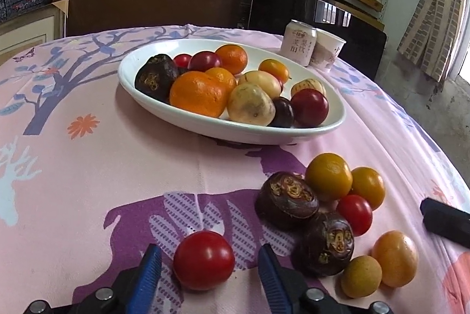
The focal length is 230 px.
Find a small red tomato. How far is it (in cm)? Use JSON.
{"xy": [204, 259], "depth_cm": 10.5}
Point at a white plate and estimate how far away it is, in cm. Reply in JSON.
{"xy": [213, 127], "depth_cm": 15.7}
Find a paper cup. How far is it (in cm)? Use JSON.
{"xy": [329, 45], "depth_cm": 35.4}
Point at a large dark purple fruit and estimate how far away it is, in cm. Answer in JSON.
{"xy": [325, 249], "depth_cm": 11.6}
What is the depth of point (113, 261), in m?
0.121
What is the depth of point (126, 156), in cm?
17.2
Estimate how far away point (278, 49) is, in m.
0.429
